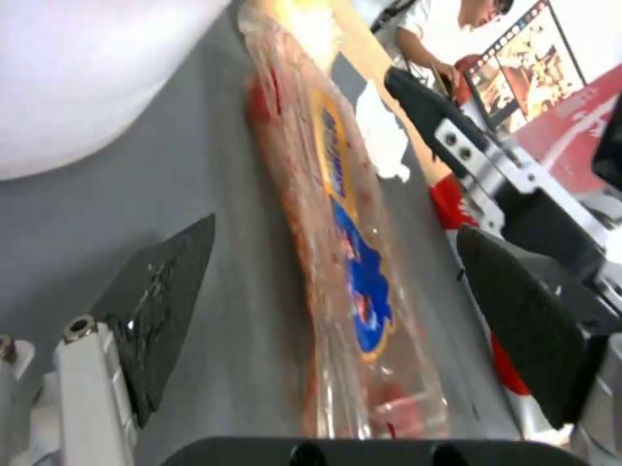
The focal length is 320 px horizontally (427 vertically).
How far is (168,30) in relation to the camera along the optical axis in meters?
0.088

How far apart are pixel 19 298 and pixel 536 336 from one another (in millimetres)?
148

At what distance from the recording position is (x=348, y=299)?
147 mm

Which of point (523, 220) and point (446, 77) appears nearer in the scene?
point (523, 220)

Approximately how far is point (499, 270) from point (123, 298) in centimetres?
11.0

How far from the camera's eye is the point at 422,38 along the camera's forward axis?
185.9 centimetres

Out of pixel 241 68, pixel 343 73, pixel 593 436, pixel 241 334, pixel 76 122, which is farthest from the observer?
pixel 343 73

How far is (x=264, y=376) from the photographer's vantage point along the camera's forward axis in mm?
143

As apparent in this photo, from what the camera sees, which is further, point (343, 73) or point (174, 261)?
point (343, 73)

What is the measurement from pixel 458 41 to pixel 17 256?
2403mm

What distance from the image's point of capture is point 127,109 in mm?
112

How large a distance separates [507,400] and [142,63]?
16.71 inches

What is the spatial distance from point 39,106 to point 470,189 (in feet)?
0.600

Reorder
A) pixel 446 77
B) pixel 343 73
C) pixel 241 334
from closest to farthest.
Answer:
pixel 241 334
pixel 343 73
pixel 446 77

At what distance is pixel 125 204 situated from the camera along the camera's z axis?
0.414 ft

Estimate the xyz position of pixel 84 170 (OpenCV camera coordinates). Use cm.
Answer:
(-8.7, -1.8, 11.9)

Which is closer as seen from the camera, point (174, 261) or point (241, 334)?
point (174, 261)

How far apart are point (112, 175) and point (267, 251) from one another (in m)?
0.079

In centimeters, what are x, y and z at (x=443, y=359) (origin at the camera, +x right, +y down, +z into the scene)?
(11.8, 8.5, 28.2)

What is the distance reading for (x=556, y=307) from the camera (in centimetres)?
7.9

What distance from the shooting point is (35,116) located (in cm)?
8.0

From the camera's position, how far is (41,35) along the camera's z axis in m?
0.063

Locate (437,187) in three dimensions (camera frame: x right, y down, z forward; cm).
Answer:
(19.5, -5.4, 48.9)
